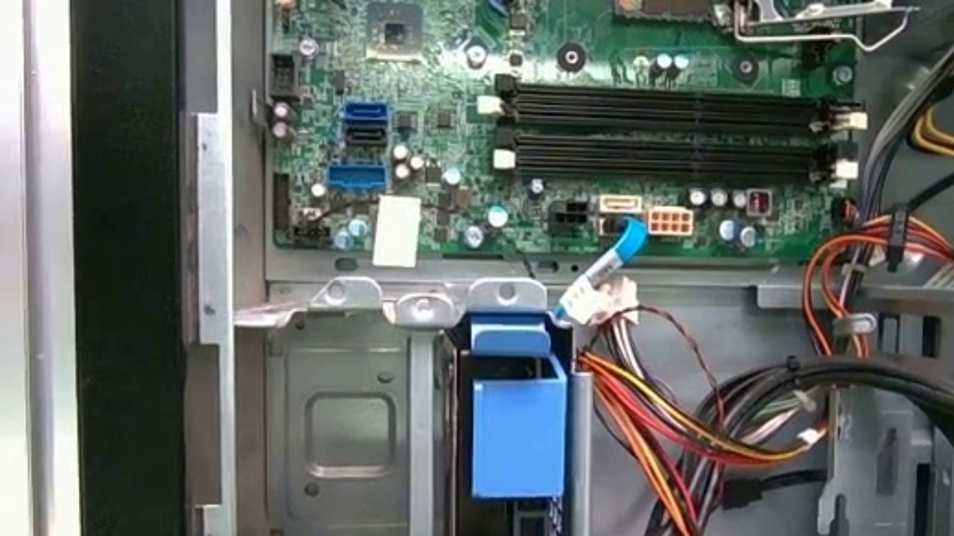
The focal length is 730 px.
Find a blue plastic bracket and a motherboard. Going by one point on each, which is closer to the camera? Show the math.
Blue plastic bracket: pixel (522, 415), depth: about 16.1 cm
Motherboard: pixel (505, 50), depth: about 29.8 cm
Comparison: 16.1 < 29.8
Answer: blue plastic bracket
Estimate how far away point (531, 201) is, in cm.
30.0
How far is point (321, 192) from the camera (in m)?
0.285
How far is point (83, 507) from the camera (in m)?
0.136
